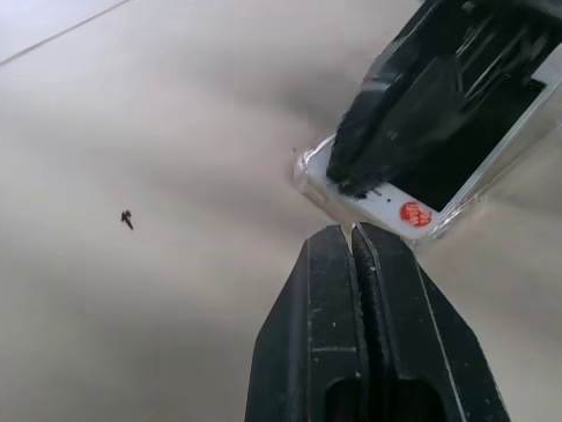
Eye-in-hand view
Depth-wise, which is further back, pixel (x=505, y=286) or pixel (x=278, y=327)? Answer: pixel (x=505, y=286)
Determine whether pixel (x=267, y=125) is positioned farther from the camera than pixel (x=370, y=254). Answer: yes
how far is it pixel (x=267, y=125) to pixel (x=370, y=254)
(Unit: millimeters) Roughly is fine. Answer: 122
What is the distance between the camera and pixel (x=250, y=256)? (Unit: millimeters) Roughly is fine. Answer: 152
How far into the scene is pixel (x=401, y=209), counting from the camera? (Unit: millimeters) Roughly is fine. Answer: 155
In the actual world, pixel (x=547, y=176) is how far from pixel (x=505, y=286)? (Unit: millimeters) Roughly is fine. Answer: 58
